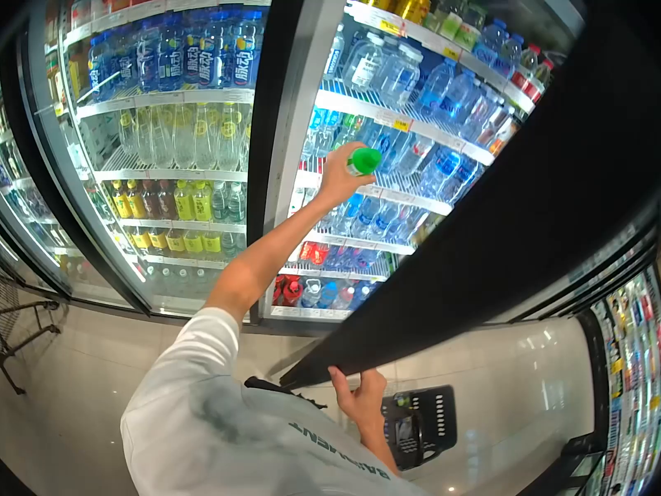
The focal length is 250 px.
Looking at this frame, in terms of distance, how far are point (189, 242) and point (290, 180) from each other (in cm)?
67.7

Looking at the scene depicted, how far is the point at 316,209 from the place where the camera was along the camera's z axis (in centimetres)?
45.5

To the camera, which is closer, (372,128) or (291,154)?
(291,154)

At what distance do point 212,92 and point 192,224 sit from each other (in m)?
0.54

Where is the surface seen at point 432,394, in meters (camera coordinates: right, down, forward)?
(0.677, 0.939, 1.353)

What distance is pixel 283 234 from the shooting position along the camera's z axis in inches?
16.87

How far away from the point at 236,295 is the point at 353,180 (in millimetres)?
299

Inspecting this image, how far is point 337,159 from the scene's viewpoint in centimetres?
47.1

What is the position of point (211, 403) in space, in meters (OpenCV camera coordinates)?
(-0.105, 0.135, 0.174)

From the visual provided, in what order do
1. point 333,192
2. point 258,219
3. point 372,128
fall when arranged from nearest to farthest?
1. point 333,192
2. point 258,219
3. point 372,128

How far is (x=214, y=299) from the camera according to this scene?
354mm

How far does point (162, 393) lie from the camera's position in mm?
150

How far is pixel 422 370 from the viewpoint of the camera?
5.884 feet

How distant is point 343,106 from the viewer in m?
0.53

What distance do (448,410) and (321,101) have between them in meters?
1.65

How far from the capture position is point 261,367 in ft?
5.07

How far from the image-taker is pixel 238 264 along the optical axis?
1.279 ft

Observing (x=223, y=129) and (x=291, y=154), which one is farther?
(x=223, y=129)

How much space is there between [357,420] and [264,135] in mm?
500

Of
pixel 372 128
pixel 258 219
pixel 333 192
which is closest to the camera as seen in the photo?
pixel 333 192

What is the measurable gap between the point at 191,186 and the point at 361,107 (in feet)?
2.04

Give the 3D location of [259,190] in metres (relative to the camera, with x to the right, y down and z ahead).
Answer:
(-0.142, -0.119, 0.495)
